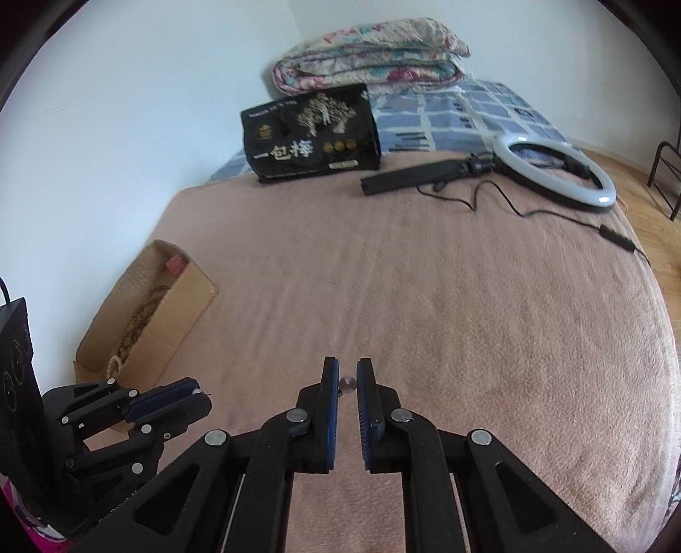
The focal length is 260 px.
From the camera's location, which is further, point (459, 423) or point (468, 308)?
point (468, 308)

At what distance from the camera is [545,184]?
263 millimetres

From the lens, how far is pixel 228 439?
64 mm

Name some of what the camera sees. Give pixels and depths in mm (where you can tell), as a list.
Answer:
- blue checked sheet [459, 115]: 536 mm
- black snack bag [312, 135]: 376 mm
- folded floral quilt [370, 55]
- pink blanket [426, 298]: 239 mm
- ring light [553, 170]

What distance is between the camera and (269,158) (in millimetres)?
407

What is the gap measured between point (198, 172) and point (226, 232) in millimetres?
404

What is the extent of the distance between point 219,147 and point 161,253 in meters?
0.509

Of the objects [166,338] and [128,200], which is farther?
[128,200]

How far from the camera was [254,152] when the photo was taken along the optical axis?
404mm

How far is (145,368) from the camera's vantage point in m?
0.241

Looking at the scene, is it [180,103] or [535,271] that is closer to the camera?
[535,271]

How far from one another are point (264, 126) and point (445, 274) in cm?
38.8

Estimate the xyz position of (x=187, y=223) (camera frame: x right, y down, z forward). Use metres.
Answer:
(-0.328, -0.152, 0.470)

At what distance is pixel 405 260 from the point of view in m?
0.272

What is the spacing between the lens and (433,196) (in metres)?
0.323

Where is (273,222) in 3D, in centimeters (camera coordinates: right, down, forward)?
(-10.3, -10.9, 37.5)

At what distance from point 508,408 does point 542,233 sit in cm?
21.6

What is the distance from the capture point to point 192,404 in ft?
0.438
